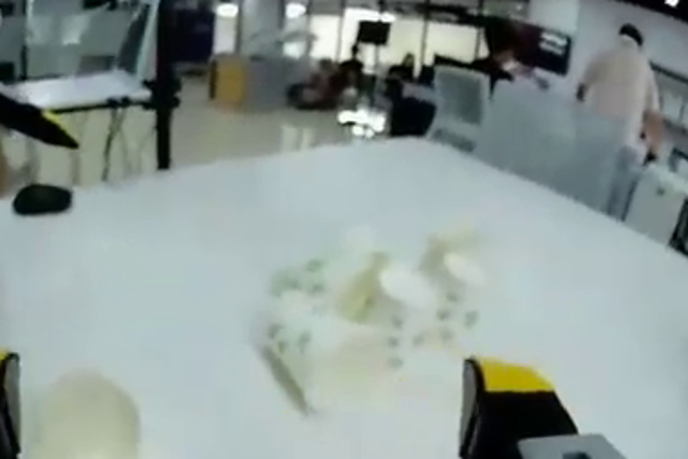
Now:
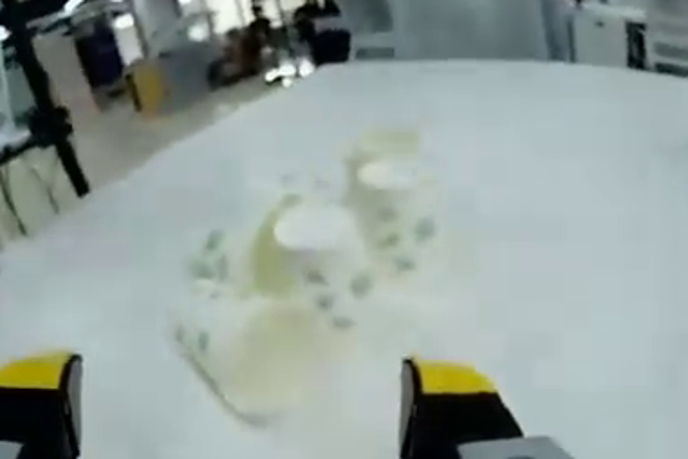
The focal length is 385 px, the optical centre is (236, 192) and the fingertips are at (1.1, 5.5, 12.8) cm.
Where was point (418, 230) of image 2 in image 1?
[468, 316]
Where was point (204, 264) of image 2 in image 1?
[302, 281]
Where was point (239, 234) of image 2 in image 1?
[339, 267]
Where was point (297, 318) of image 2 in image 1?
[373, 348]
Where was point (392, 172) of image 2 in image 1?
[467, 267]
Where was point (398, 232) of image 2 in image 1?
[452, 311]
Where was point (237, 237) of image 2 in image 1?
[338, 270]
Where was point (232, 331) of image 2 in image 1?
[332, 343]
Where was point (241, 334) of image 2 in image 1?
[338, 347]
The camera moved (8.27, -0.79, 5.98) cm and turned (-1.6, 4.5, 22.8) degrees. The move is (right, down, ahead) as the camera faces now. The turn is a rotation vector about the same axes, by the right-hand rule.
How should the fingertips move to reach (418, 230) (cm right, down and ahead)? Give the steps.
Match in image 1: (468, 316)
Lens distortion: too large to triangulate
Estimated depth ≈ 23.5 cm
Right of the camera ≈ 12.1 cm
Down from the camera ≈ 2.5 cm
Offset = (right, down, depth) - fingertips = (12.1, 2.5, 23.5) - (1.1, 5.5, 12.8) = (11.0, -3.0, 10.7) cm
Between the fingers? no
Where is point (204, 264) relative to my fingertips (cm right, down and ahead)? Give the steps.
Match in image 1: (302, 281)
Lens distortion: small
With the camera's turn undone = (302, 281) rotated by (1.6, -4.5, -22.8) degrees = (298, 243)
Shift in x = 298 - 204 = 94 px
Pixels from centre = 298 - 236 = 62 px
Depth = (focal length × move right - pixels from centre × move ahead) / shift = (385 × 8.27 - 62 × 5.98) / 94 = (3183.95 - 370.76) / 94 = 2813.19 / 94 = 29.9 cm
Right of the camera = (x - centre x) × depth / focal length = (204 - 236) × 29.9 / 385 = -2.5 cm
Down from the camera = (y - centre y) × depth / focal length = (264 - 192) × 29.9 / 385 = 5.6 cm
Offset = (right, down, depth) - fingertips = (-2.5, 5.6, 29.9) - (1.1, 5.5, 12.8) = (-3.6, 0.1, 17.1) cm
Between the fingers? no
